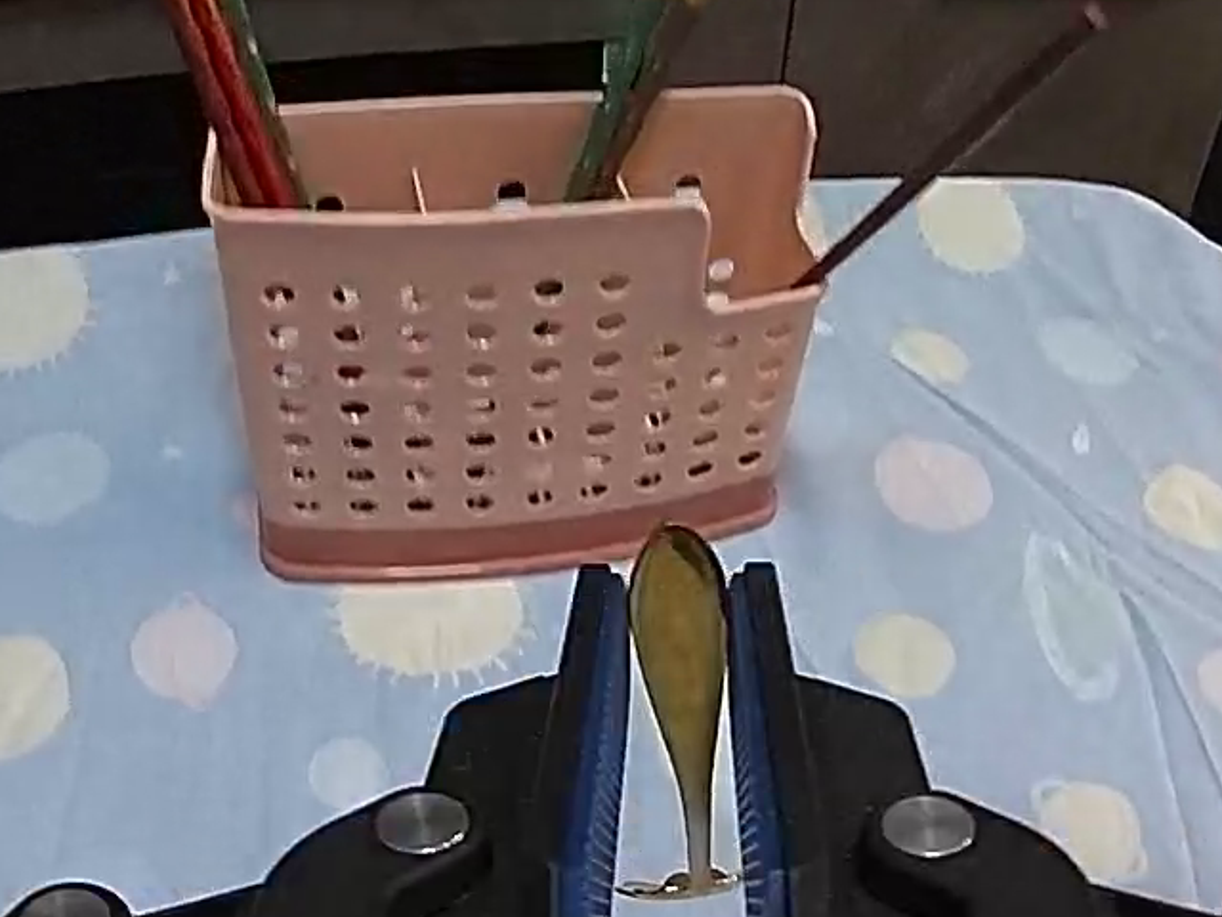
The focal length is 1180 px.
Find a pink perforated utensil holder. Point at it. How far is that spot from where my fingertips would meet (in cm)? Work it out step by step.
Where the fingertips would meet: pixel (672, 595), depth ≈ 13.1 cm
Pink perforated utensil holder: pixel (476, 383), depth ≈ 34.1 cm
Forward = object depth - fingertip depth = 34.1 - 13.1 = 21.0 cm
Right of the fingertips ≈ -5.8 cm
Down from the fingertips ≈ -0.7 cm
Total distance = sqrt(forward^2 + right^2 + down^2) = sqrt(21.0^2 + (-5.8)^2 + (-0.7)^2) = 21.8 cm
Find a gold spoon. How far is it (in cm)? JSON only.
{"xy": [676, 581], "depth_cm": 12.7}
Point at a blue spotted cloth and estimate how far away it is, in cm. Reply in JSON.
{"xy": [1079, 512], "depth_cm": 43.8}
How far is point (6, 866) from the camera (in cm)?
26.9
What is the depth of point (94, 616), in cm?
34.8
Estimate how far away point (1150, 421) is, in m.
0.488
